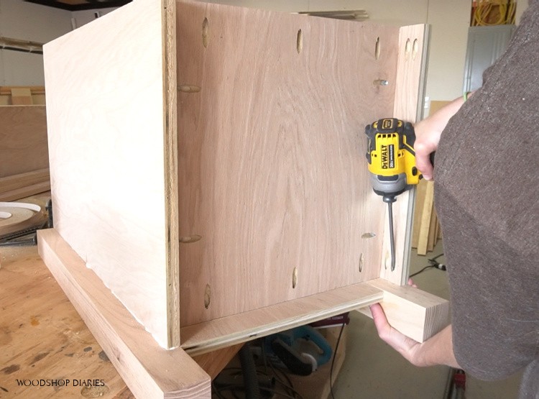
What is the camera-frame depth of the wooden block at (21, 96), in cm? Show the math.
Edges: (10, 96), (32, 96)
Physical size across the view ≈ 18.5 cm
Size in pixels = 32 − 10 = 22 px
Focal length ≈ 420 px
Distance from the camera = focal length × physical size ÷ size in pixels = 420 × 18.5 ÷ 22 = 353.2 cm
